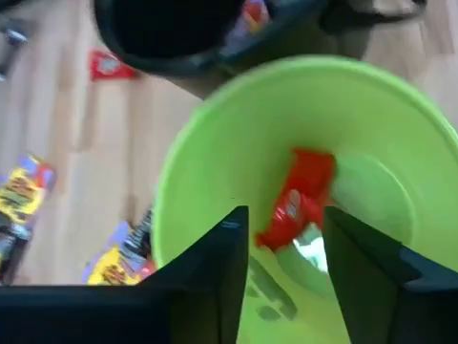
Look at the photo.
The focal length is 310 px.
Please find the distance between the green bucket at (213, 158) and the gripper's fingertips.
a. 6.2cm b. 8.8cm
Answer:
b. 8.8cm
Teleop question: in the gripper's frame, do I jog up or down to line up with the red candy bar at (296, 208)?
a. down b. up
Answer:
a. down
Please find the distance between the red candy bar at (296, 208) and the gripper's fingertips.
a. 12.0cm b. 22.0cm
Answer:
a. 12.0cm
